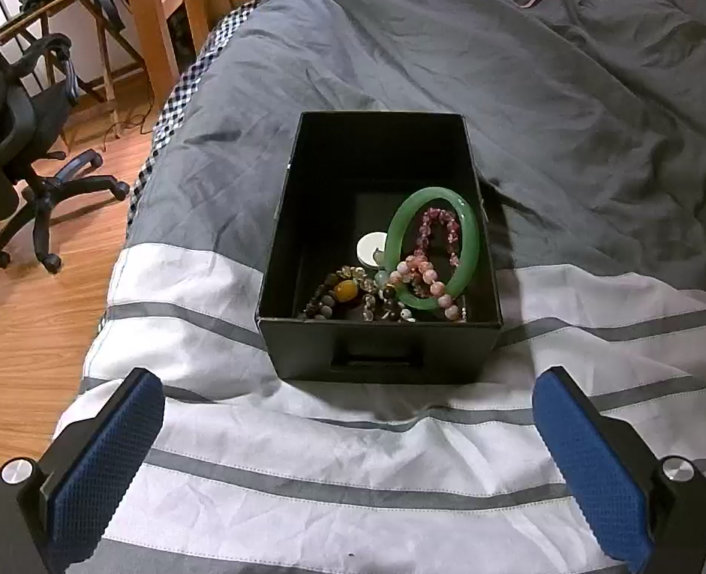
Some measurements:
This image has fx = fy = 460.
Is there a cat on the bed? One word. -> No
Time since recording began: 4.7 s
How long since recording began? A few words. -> 4.7 seconds
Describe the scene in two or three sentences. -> An open black box holding beaded bracelets, a green bangle and a small round white object sits on a bed with grey and white striped bedding. Two blue-padded gripper fingers reach in from the lower corners. A black office chair stands on a wooden floor at the upper left.
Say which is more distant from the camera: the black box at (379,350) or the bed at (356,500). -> The black box
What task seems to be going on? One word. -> Grasping
